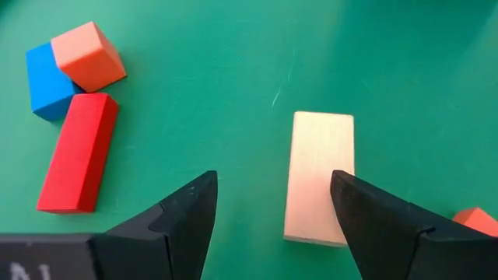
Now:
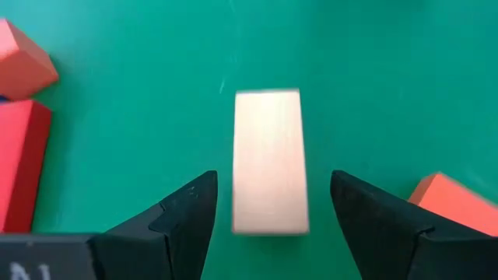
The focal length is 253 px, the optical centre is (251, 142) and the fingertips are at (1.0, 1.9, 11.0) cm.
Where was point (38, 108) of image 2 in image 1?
[109, 102]
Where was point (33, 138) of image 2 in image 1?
[104, 128]
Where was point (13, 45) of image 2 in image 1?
[97, 45]
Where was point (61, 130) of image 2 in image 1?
[125, 123]
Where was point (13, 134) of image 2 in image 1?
[89, 124]
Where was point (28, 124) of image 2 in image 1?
[101, 117]
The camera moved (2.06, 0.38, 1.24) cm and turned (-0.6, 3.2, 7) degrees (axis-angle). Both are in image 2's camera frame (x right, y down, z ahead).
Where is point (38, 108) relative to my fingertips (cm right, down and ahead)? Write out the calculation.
Same point in image 1: (109, 102)
Lens distortion: small
Without the rotation = (109, 102) rotated by (0.6, -3.2, -7) degrees = (85, 117)
Disparity in x = 85 − 38 = 47 px
Pixels from centre = 85 − 251 = -166 px
Depth = (focal length × move right − pixels from centre × move ahead) / disparity = (253 × 2.06 − (-166) × 1.24) / 47 = (521.18 − (-205.84)) / 47 = 727.02 / 47 = 15.5 cm
Right of the camera ≈ -13.2 cm
Down from the camera ≈ -2.1 cm
From the fingertips = (right, down, depth) − fingertips = (-13.2, -2.1, 15.5) − (1.0, 1.9, 11.0) = (-14.2, -4.0, 4.5) cm
Is that point where the fingertips would close? no
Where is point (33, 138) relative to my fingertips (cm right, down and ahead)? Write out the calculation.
Same point in image 1: (104, 128)
Lens distortion: small
Without the rotation = (104, 128) rotated by (0.6, -3.2, -7) degrees = (84, 144)
Disparity in x = 84 − 33 = 51 px
Pixels from centre = 84 − 251 = -167 px
Depth = (focal length × move right − pixels from centre × move ahead) / disparity = (253 × 2.06 − (-167) × 1.24) / 51 = (521.18 − (-207.08)) / 51 = 728.26 / 51 = 14.3 cm
Right of the camera ≈ -12.5 cm
Down from the camera ≈ -0.2 cm
From the fingertips = (right, down, depth) − fingertips = (-12.5, -0.2, 14.3) − (1.0, 1.9, 11.0) = (-13.5, -2.1, 3.3) cm
Is that point where the fingertips would close? no
